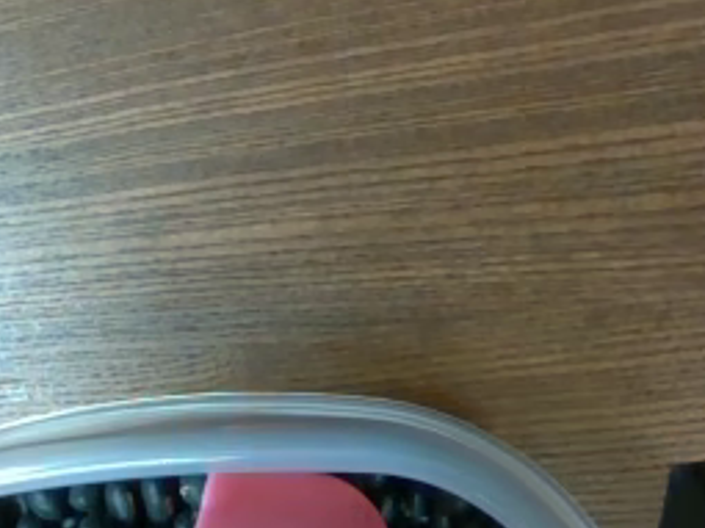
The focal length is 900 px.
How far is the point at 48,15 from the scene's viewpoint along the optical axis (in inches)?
9.30

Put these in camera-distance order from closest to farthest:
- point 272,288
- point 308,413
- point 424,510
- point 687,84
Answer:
point 308,413, point 424,510, point 687,84, point 272,288

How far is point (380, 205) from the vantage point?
0.22 meters

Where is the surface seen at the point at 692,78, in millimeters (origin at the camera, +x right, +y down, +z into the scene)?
(76, -42, 208)

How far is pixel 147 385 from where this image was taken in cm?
23.7

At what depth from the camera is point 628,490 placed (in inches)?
8.52

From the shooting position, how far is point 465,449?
152 millimetres

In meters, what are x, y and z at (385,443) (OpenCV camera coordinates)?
(0.005, 0.029, 0.152)

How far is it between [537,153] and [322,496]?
9.6cm

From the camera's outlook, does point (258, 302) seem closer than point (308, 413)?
No

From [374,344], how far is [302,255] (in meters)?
0.03

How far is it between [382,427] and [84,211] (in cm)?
12.1

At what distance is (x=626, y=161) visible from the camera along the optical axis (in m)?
0.21

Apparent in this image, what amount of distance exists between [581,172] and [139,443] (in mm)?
118

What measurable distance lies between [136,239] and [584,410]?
0.12 meters

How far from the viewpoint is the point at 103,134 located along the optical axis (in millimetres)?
235

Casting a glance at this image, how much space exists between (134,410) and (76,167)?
0.320 ft

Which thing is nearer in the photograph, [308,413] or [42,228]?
[308,413]

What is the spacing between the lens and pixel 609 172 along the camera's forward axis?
0.21 m

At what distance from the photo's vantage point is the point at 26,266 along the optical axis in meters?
0.24

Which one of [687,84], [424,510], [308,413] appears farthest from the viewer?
[687,84]

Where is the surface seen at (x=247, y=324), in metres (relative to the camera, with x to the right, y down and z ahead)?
(-0.027, 0.015, 0.231)

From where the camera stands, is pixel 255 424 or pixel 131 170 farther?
pixel 131 170
